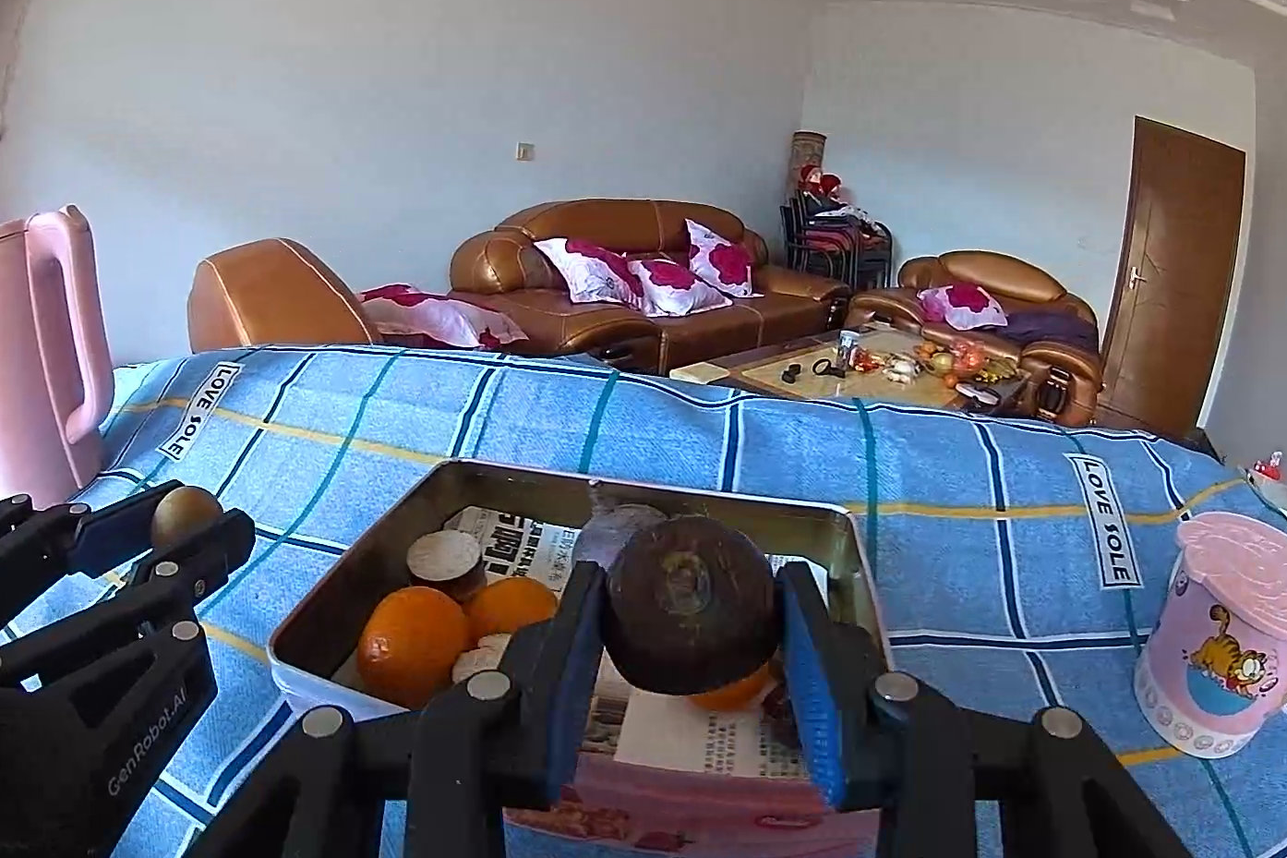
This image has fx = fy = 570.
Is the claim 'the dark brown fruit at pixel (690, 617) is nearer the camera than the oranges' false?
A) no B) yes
A) no

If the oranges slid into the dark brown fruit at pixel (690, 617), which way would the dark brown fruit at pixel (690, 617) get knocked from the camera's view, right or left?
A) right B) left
A) right

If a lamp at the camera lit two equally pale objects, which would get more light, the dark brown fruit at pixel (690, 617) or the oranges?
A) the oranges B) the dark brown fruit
B) the dark brown fruit

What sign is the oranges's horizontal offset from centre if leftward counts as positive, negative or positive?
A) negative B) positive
B) positive

